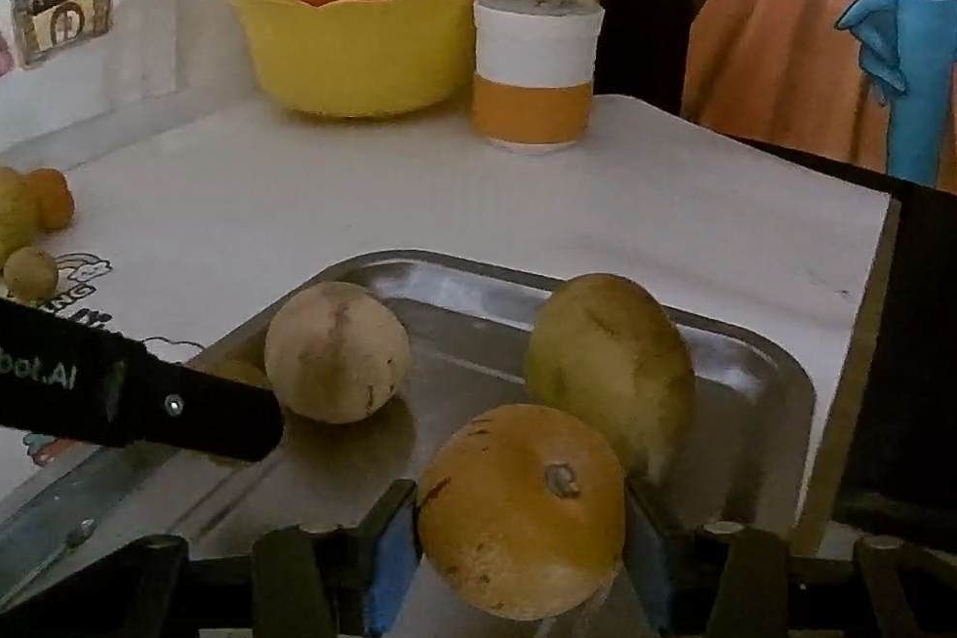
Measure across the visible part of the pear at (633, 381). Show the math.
Real size ≈ 5.8 cm
Opposite edges: (541, 306), (689, 426)
Size in pixels = √((689 − 541)² + (426 − 306)²) = 191 px
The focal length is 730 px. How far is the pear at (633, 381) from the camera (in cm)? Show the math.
Distance = focal length × real size / size in pixels = 730 × 5.8 / 191 = 22.2 cm
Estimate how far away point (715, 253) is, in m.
0.36
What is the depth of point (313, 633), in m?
0.07
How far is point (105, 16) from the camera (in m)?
0.41
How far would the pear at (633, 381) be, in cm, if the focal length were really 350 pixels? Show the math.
Distance = focal length × real size / size in pixels = 350 × 5.8 / 191 = 10.6 cm
